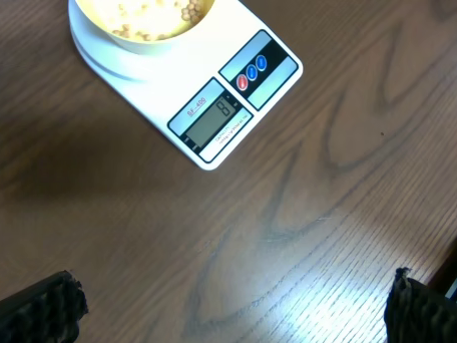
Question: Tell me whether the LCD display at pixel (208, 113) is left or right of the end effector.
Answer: left

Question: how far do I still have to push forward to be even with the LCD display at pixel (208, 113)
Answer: 9.5 inches

